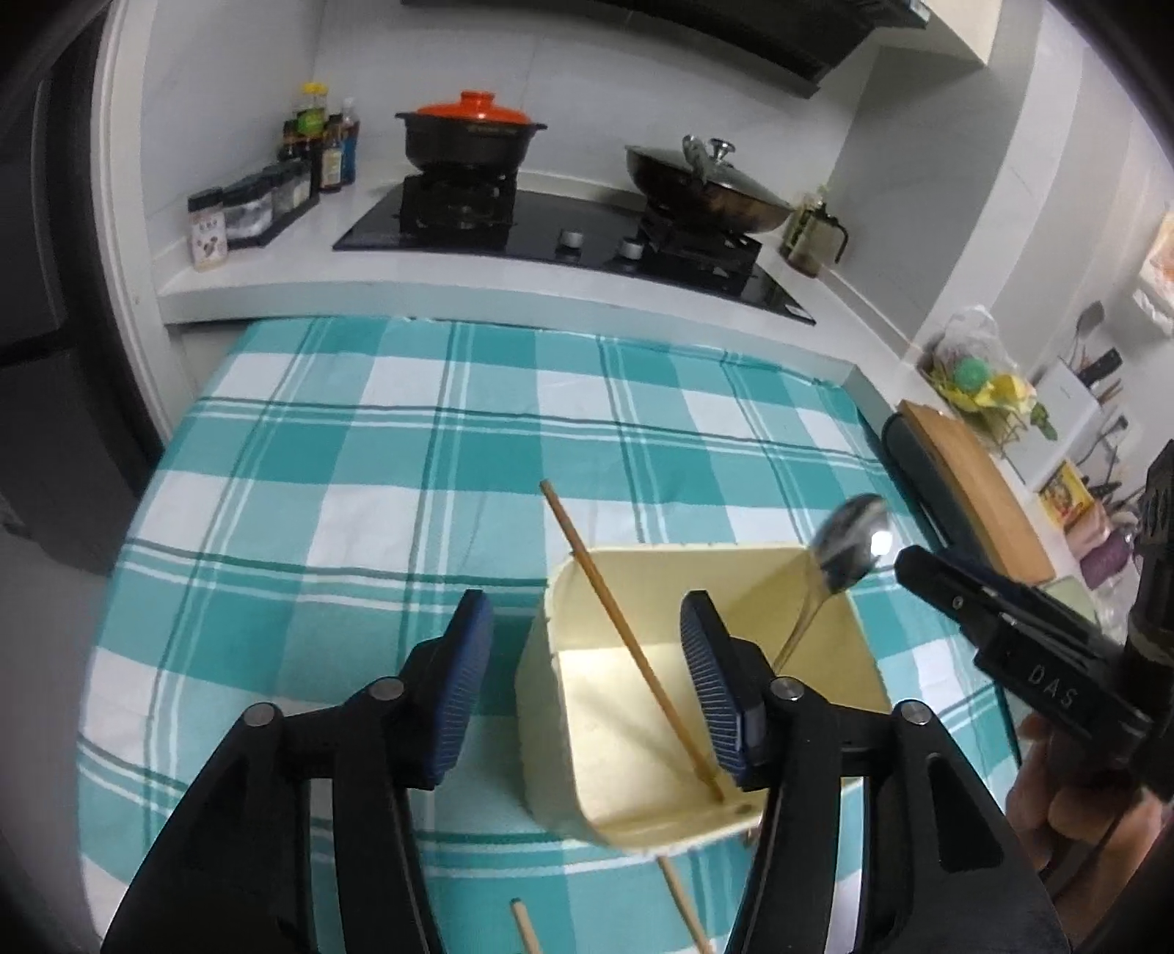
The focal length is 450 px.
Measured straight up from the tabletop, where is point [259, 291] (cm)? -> 4.3
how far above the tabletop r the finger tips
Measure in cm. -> 15.9
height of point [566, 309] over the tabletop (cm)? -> 3.5
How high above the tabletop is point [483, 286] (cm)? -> 5.1
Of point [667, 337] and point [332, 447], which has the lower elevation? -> point [332, 447]
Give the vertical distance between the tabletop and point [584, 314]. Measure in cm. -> 3.2
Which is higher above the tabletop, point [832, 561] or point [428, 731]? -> point [428, 731]
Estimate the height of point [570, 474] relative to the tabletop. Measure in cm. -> 0.0
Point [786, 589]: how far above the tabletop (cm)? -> 9.8
